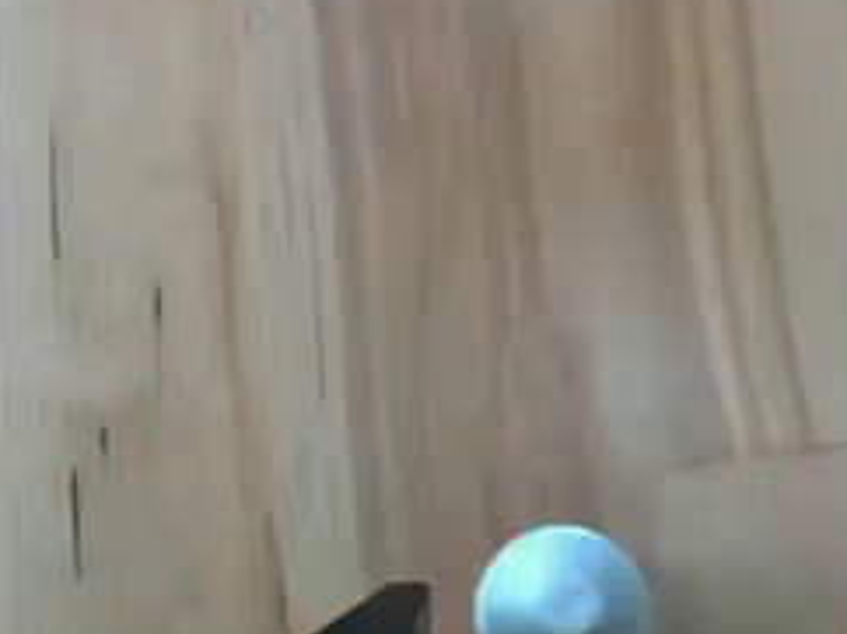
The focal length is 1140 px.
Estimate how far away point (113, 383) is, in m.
0.148
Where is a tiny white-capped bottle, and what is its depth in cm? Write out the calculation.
Location: (561, 614)
Opposite edges: (474, 616), (652, 616)
Size in pixels = 652 − 474 = 178 px
True size ≈ 1.7 cm
Depth = focal length × true size ÷ size in pixels = 1140 × 1.7 ÷ 178 = 10.9 cm
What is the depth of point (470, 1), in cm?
16.0
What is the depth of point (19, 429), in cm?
14.6
